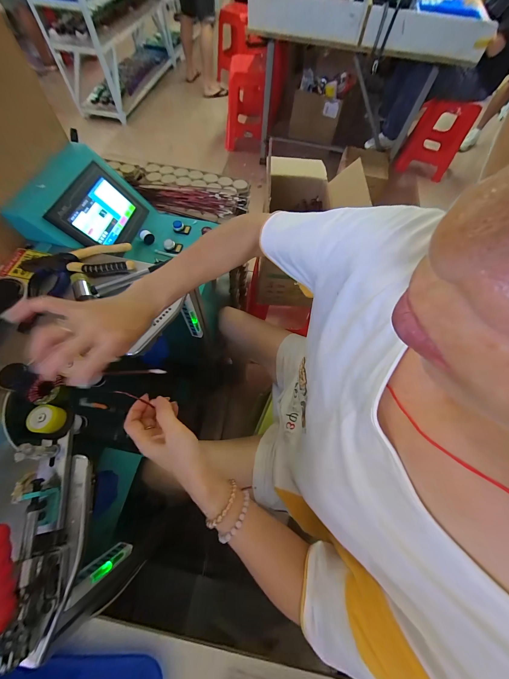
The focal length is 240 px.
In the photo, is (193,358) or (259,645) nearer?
(259,645)

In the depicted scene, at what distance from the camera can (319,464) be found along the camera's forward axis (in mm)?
296

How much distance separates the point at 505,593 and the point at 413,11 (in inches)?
83.88

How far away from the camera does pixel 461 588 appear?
0.141 m

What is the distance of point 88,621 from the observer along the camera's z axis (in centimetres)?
34.5

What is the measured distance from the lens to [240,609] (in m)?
0.686

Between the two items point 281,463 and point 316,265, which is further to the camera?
point 281,463

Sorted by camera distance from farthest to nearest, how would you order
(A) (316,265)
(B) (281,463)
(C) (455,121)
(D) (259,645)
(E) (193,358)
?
(C) (455,121), (E) (193,358), (D) (259,645), (B) (281,463), (A) (316,265)

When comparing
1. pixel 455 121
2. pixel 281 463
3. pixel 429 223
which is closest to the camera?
pixel 429 223

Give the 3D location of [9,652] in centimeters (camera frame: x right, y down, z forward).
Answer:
(-23.3, 29.7, 23.0)

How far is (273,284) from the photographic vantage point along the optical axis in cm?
74.3

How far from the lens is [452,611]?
143mm

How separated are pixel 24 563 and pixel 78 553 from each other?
0.208 ft

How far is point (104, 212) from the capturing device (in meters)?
0.570

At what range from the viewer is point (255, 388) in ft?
3.650

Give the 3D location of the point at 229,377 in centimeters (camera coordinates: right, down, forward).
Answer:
(-11.2, 17.2, 108.4)

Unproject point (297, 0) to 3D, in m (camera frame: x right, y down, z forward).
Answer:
(0.205, -1.621, 1.155)

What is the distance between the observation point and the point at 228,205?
0.738 meters

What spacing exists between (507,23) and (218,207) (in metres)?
2.112

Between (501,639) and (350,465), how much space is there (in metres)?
0.117

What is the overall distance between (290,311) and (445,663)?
1.294 metres

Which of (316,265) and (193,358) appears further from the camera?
(193,358)

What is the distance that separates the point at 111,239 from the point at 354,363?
607 mm
